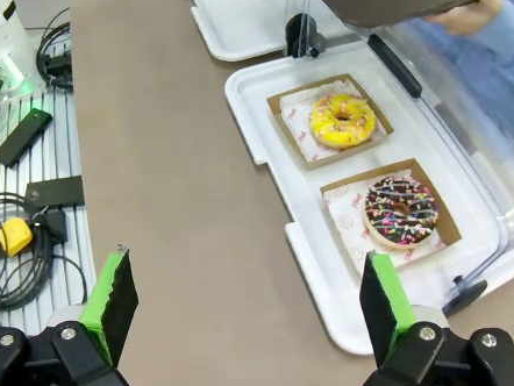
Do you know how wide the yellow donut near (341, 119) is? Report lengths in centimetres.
Close to 9.4 centimetres.
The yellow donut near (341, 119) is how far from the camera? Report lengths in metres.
I'd say 0.594 metres.
